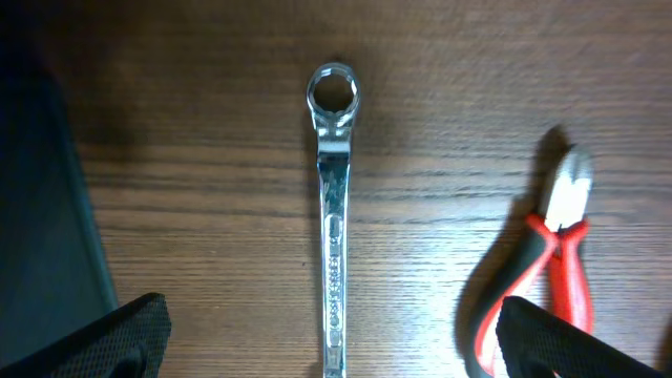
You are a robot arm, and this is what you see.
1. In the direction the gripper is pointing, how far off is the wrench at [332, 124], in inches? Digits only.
1.7
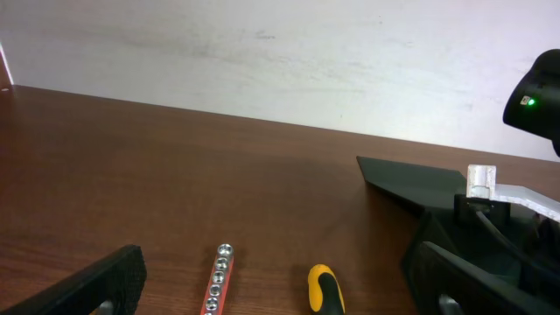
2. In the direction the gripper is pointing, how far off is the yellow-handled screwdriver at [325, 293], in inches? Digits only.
3.8
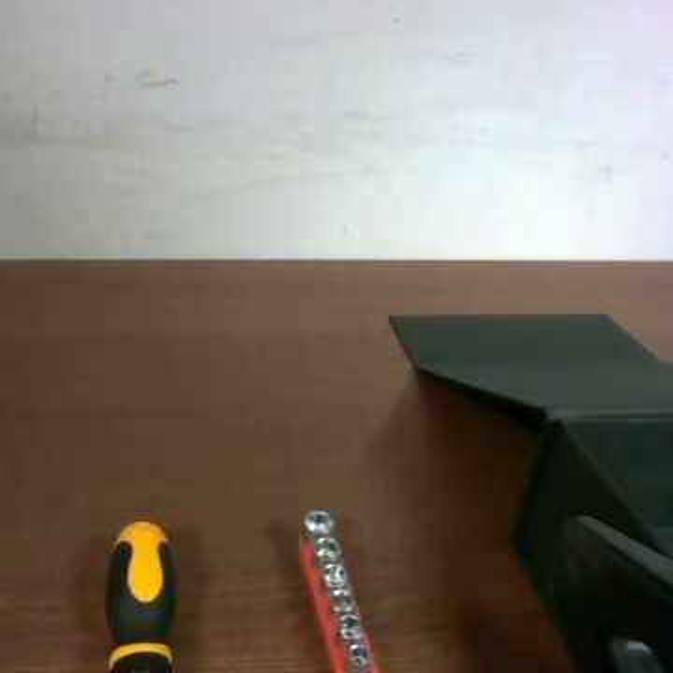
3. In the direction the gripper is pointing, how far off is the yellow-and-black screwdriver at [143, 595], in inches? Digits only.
4.3
